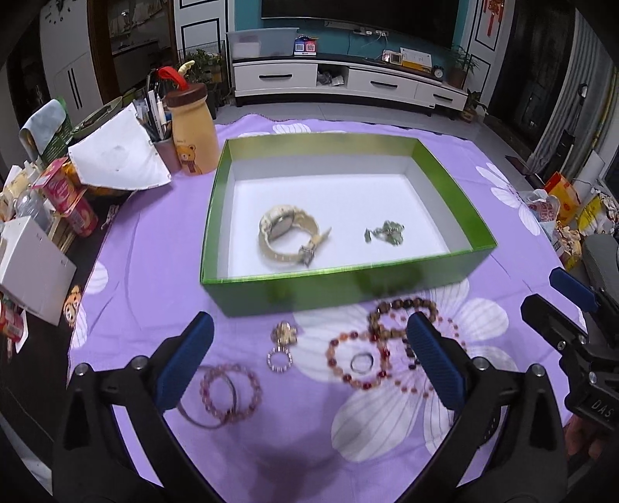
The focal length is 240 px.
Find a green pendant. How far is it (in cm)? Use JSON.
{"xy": [384, 234], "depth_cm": 27.5}
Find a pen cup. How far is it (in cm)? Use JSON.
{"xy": [165, 149], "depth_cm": 30.1}
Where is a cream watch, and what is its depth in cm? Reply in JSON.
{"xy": [288, 236], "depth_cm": 27.1}
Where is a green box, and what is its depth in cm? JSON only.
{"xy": [348, 288], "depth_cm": 19.3}
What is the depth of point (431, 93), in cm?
153.7
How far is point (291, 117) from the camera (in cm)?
142.7
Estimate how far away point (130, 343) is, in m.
0.178
